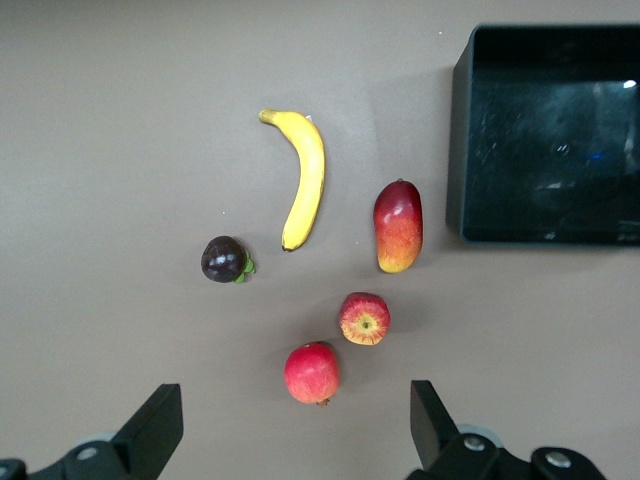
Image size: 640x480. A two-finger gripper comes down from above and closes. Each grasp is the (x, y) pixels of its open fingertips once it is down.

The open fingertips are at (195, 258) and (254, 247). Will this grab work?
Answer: Yes

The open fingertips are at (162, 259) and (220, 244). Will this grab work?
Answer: No

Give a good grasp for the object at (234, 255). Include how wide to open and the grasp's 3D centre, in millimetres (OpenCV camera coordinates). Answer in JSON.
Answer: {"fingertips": [[208, 233], [244, 285]], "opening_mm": 87, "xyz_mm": [-132, 21, 532]}

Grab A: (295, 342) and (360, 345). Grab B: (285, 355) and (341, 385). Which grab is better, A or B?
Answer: B

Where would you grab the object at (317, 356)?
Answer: [[280, 367], [344, 375]]

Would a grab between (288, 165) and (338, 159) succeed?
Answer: Yes

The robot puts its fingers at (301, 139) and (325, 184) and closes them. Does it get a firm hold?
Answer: No

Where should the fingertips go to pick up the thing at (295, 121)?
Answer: [[291, 179], [333, 173]]

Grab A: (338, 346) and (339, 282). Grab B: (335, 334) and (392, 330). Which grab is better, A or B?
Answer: B

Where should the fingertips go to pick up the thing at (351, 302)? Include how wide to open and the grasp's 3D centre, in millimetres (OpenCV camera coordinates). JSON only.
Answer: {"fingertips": [[332, 322], [395, 309]], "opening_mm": 87, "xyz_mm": [55, 97, 523]}

